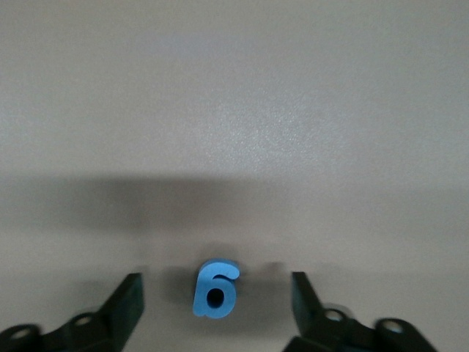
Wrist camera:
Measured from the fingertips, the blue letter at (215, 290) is 0.005 m away.
